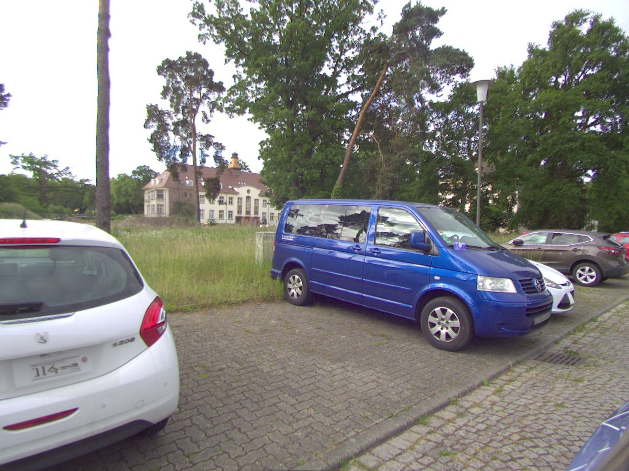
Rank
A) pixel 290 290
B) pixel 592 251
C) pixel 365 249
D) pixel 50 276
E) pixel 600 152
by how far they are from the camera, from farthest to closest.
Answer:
pixel 600 152, pixel 592 251, pixel 290 290, pixel 365 249, pixel 50 276

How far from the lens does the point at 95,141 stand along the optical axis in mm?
13622

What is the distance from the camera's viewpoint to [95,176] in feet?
44.6

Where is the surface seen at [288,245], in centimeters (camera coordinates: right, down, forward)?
(-51, 18, 746)

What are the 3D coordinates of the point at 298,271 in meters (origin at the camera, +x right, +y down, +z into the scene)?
(-0.30, 0.65, 7.25)

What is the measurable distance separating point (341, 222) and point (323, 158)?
29617 millimetres

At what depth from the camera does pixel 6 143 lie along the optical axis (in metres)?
36.6

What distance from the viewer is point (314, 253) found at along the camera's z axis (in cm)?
690

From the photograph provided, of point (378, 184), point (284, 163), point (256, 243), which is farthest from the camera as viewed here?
point (284, 163)

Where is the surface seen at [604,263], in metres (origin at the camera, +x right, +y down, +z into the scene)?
(8.21, 0.76, 11.38)

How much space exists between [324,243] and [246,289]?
1.96 meters

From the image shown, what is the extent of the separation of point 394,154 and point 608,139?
1072 inches

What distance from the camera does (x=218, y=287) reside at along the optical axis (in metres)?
7.38

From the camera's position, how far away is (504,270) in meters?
4.85

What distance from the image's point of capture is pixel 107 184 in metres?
13.8

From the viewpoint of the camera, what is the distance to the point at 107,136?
1380 cm

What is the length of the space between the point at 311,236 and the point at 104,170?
404 inches

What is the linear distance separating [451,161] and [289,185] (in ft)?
52.8

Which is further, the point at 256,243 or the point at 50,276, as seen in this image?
the point at 256,243

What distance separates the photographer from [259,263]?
8835mm

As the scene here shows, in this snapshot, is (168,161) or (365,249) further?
(168,161)

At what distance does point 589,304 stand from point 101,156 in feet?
49.2
